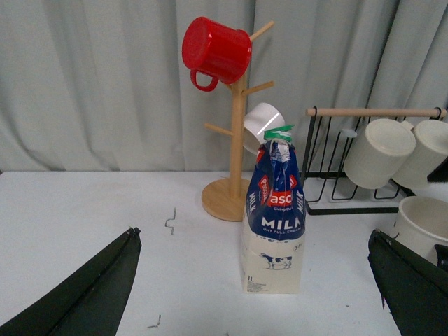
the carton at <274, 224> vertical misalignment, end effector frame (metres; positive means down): 0.122
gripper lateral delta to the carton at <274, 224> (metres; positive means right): 0.044
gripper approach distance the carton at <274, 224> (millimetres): 146
